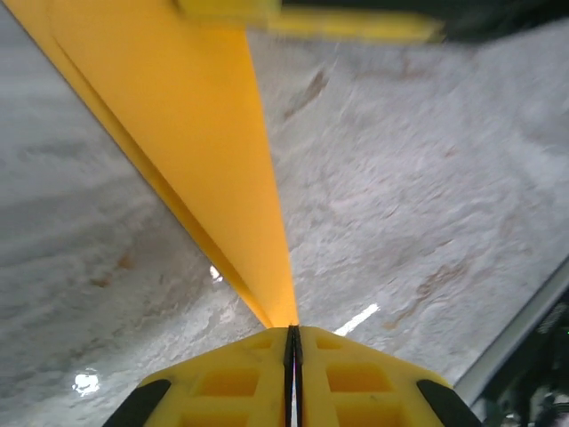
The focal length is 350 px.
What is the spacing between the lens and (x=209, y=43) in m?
0.097

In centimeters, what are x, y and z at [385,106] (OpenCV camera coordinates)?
(3.9, -4.4, 14.1)

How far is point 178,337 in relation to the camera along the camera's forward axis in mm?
108

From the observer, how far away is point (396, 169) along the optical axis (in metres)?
0.151

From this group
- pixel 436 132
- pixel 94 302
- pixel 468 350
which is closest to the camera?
pixel 94 302

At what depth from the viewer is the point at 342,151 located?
132 millimetres

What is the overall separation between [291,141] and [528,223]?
0.209 m

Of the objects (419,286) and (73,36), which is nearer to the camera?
(73,36)

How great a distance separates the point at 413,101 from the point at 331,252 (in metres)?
0.075

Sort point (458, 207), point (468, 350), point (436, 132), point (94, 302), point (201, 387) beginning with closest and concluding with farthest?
1. point (201, 387)
2. point (94, 302)
3. point (436, 132)
4. point (458, 207)
5. point (468, 350)

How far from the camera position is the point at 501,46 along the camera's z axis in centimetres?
18.2

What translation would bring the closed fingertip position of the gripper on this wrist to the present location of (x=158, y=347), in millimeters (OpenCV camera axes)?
(-41, 5, 12)

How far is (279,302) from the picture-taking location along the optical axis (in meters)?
0.128

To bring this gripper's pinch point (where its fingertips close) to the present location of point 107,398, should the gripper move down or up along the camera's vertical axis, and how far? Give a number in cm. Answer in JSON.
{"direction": "down", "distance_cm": 1.8}

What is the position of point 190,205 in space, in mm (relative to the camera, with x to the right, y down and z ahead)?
(-29, -3, 102)

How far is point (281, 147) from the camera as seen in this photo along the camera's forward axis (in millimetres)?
117

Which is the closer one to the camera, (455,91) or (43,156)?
(43,156)

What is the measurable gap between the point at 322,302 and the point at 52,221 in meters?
0.097

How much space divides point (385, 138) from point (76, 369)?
0.132 meters

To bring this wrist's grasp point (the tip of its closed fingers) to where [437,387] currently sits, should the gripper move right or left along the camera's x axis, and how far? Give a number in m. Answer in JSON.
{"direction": "right", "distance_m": 0.024}

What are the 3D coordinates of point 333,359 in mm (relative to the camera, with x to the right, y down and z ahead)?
(9, 29, 70)

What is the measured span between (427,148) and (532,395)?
0.769 feet

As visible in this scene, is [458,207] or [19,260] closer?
[19,260]

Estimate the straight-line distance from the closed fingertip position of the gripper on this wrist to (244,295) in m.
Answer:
0.032

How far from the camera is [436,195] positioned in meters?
0.172

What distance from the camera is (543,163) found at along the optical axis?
237 millimetres
